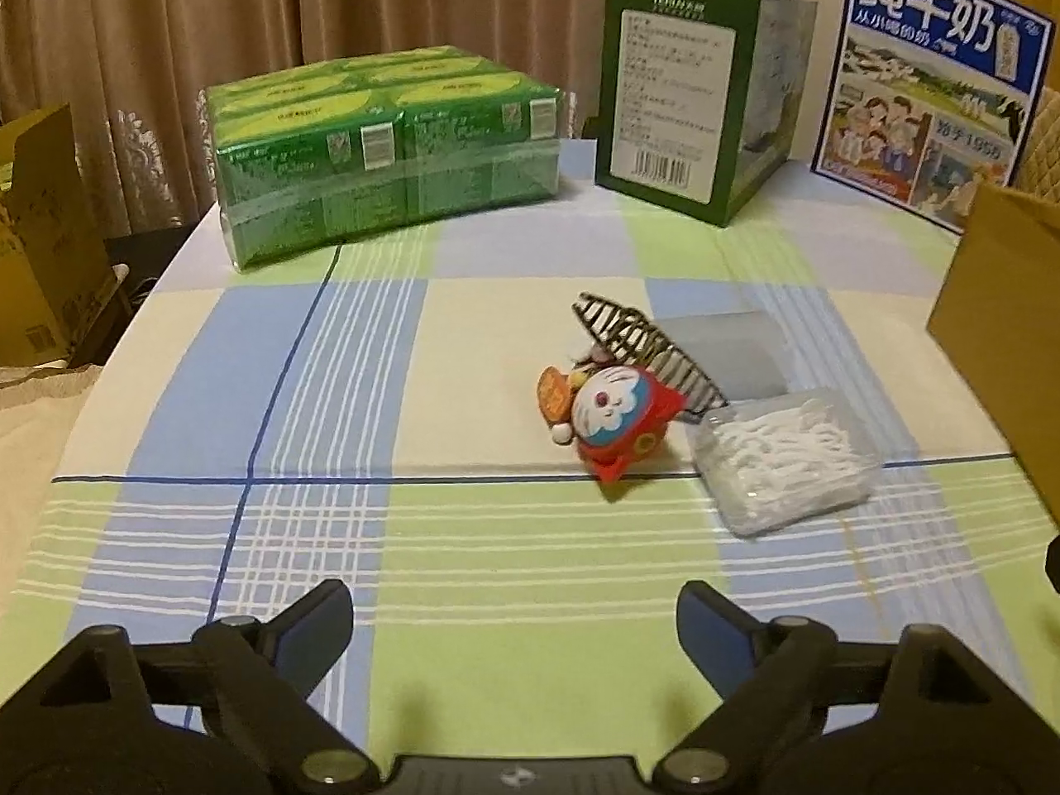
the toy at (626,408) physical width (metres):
0.042
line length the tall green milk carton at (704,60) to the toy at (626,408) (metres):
0.306
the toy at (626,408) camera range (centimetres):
25.8
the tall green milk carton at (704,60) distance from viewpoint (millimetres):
379
